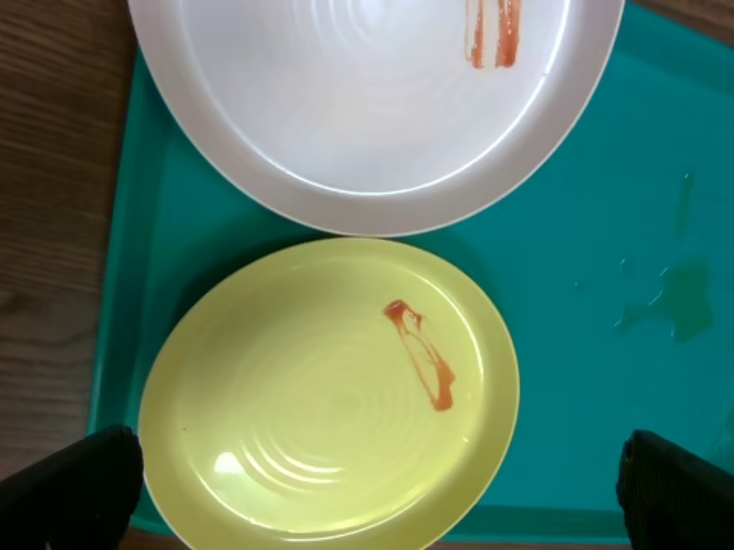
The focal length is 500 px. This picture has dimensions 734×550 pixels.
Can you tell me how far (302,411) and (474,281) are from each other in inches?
4.44

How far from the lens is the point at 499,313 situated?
25.2cm

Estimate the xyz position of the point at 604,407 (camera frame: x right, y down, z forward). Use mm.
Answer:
(152, 84, 311)

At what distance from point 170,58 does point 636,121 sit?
0.223m

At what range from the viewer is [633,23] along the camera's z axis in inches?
9.08

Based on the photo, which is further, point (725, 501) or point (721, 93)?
point (721, 93)

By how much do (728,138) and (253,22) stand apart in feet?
0.843

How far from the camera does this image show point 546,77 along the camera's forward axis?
218mm

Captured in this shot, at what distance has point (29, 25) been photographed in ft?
0.624

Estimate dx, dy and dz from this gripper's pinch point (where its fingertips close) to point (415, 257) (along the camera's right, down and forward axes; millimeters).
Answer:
(22, -42, 141)

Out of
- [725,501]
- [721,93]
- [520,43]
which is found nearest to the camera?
[725,501]

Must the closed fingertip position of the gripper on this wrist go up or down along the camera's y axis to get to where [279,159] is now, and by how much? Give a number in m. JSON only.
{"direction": "up", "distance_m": 0.083}

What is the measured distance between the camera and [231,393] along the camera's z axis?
244mm

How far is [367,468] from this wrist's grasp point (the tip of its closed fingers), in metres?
0.195

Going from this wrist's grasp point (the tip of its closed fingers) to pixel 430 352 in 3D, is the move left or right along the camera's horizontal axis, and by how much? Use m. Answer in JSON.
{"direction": "right", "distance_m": 0.032}

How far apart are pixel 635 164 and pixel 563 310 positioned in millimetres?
88

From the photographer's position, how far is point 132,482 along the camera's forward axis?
9.4 cm

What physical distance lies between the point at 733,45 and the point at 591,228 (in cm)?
12.0

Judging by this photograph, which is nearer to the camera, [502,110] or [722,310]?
[502,110]

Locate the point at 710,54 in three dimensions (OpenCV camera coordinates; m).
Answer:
(0.175, -0.113, 0.247)

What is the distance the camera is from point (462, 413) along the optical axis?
0.277m

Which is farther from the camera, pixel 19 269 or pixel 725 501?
pixel 19 269

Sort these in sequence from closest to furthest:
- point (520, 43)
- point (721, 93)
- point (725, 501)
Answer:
point (725, 501), point (520, 43), point (721, 93)

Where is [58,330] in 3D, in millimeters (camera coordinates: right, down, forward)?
(-140, 26, 228)

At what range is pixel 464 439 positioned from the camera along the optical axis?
28.0 cm

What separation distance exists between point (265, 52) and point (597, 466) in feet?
1.048

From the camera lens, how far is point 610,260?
276mm
